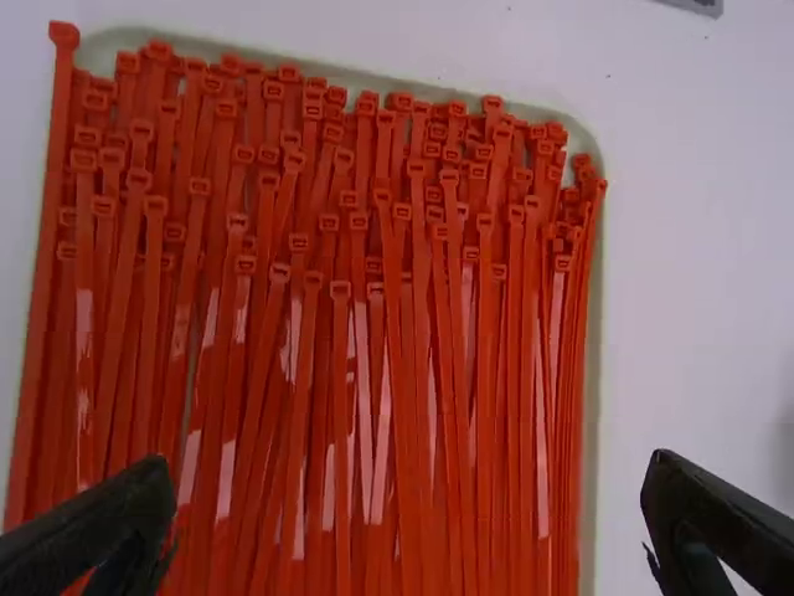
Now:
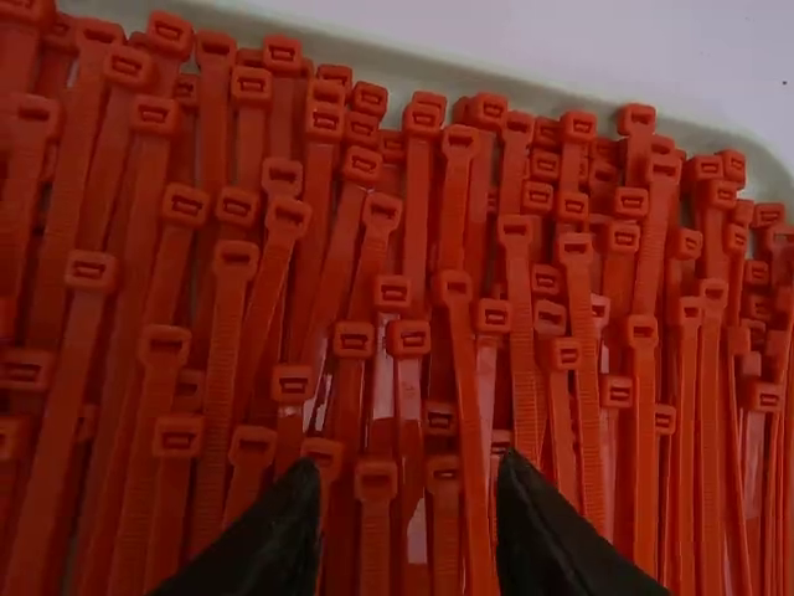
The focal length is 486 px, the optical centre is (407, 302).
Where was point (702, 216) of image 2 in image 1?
[534, 160]
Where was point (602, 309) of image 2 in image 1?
[464, 210]
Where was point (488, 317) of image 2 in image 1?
[398, 212]
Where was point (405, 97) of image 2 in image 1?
[356, 94]
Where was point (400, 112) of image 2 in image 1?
[353, 103]
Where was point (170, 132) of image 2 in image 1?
[234, 117]
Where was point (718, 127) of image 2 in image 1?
[546, 107]
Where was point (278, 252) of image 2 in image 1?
[290, 178]
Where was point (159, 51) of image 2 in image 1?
[226, 74]
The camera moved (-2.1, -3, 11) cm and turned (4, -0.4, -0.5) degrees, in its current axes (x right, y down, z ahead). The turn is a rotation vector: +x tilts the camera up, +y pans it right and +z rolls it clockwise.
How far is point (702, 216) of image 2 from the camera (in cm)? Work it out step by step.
In image 1: (534, 160)
Lens distortion: small
With the camera's turn undone = (534, 160) rotated by (-4, 0.4, 0.5) degrees = (536, 197)
Disparity in x = 536 - 702 = -166 px
Pixels from centre = 536 - 407 = 129 px
Depth = (focal length · move right - pixels from centre · move ahead) / disparity = (486 · (-2.1) - 129 · 11) / (-166) = (-1020.6 - 1419) / (-166) = -2439.6 / (-166) = 14.7 cm
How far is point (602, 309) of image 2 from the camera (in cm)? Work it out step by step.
In image 1: (464, 210)
Lens distortion: small
With the camera's turn undone = (464, 210) rotated by (-4, 0.4, 0.5) degrees = (467, 245)
Disparity in x = 467 - 602 = -135 px
Pixels from centre = 467 - 407 = 60 px
Depth = (focal length · move right - pixels from centre · move ahead) / disparity = (486 · (-2.1) - 60 · 11) / (-135) = (-1020.6 - 660) / (-135) = -1680.6 / (-135) = 12.4 cm
